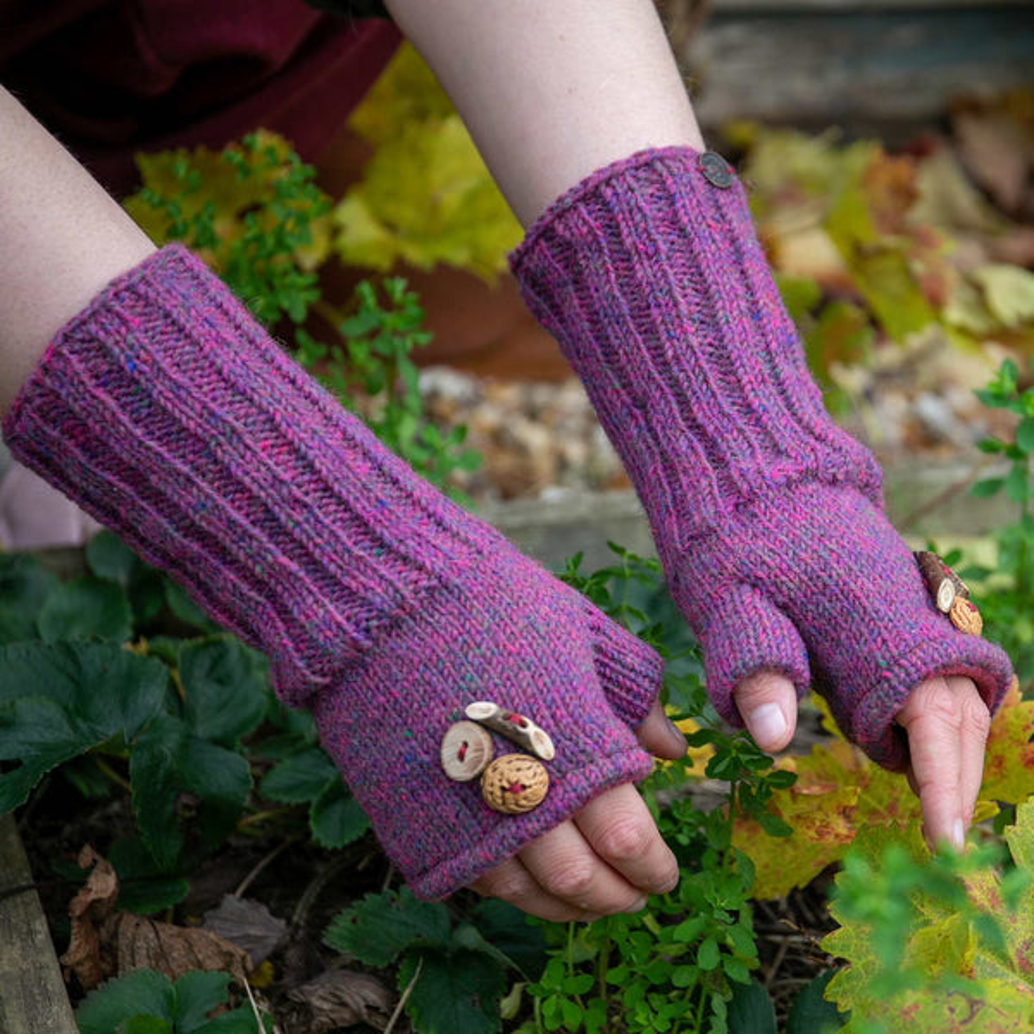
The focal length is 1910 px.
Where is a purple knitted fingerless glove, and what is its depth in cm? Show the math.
Pixel: (740, 448)
Edges: (590, 180), (905, 759)
Size in pixels = √((905 − 590)² + (759 − 180)²) = 659 px
Physical size ≈ 21.1 cm
Depth = focal length × physical size / size in pixels = 1910 × 21.1 / 659 = 61.2 cm
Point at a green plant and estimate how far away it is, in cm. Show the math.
Pixel: (285, 283)
Edges: (181, 152), (467, 469)
Size in pixels = √((467 − 181)² + (469 − 152)²) = 427 px
Physical size ≈ 18.0 cm
Depth = focal length × physical size / size in pixels = 1910 × 18.0 / 427 = 80.5 cm
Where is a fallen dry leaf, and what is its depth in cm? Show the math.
Pixel: (135, 936)
Edges: (69, 914), (245, 972)
Size in pixels = √((245 − 69)² + (972 − 914)²) = 185 px
Physical size ≈ 6.2 cm
Depth = focal length × physical size / size in pixels = 1910 × 6.2 / 185 = 64.0 cm
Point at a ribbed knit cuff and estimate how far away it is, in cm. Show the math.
Pixel: (683, 342)
Edges: (590, 176), (766, 486)
Size in pixels = √((766 − 590)² + (486 − 176)²) = 356 px
Physical size ≈ 11.6 cm
Depth = focal length × physical size / size in pixels = 1910 × 11.6 / 356 = 62.2 cm
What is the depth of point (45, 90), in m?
0.841
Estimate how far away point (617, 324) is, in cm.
62.5
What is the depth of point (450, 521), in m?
0.586
